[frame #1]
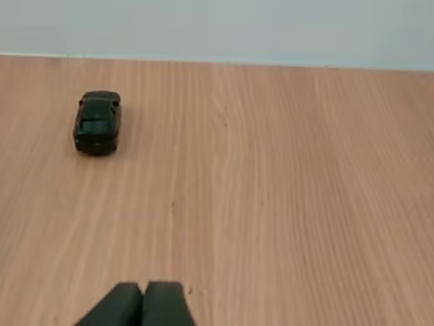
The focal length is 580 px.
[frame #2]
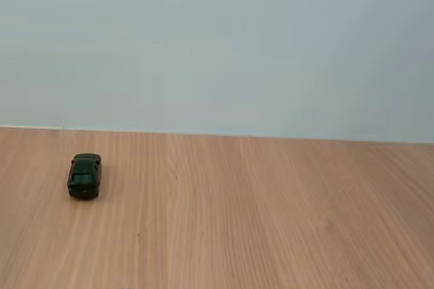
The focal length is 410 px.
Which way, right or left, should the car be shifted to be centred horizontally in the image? Right.
